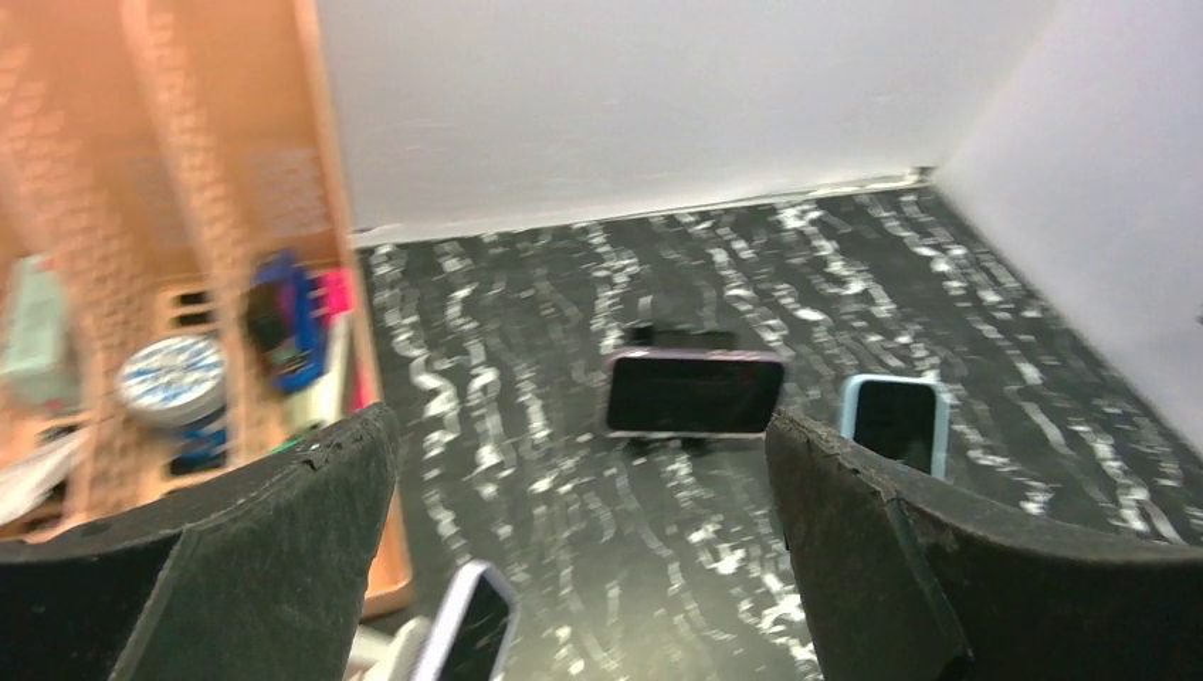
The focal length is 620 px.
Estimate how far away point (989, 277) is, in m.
0.733
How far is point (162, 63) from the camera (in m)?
0.352
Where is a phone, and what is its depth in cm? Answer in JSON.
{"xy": [891, 405], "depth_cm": 44.5}
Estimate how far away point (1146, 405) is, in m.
0.639
